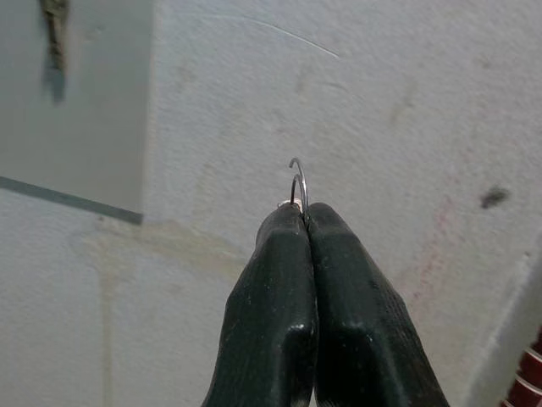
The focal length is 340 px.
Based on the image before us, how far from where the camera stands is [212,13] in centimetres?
20.5

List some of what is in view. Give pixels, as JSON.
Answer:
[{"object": "thin metal key ring", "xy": [301, 181]}]

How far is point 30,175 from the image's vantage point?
26.7 centimetres

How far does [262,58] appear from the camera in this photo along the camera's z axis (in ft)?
0.683

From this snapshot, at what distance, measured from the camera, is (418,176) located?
0.212 metres

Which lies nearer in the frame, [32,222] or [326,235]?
[326,235]

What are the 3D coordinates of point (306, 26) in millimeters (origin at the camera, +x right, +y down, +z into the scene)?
(20, -101, 198)

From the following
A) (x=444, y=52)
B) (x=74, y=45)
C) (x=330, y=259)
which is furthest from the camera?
(x=74, y=45)

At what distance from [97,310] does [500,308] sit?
0.322 metres

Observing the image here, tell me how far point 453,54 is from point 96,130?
9.24 inches

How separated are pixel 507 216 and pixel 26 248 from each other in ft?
1.225

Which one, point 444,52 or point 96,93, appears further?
point 96,93

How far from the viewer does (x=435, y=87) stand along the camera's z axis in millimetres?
195

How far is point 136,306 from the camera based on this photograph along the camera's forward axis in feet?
0.962

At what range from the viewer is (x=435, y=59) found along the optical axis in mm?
190

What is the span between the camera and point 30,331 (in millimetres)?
332

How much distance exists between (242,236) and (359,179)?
0.305ft

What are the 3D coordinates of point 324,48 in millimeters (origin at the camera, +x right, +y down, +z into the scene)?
(32, -88, 200)
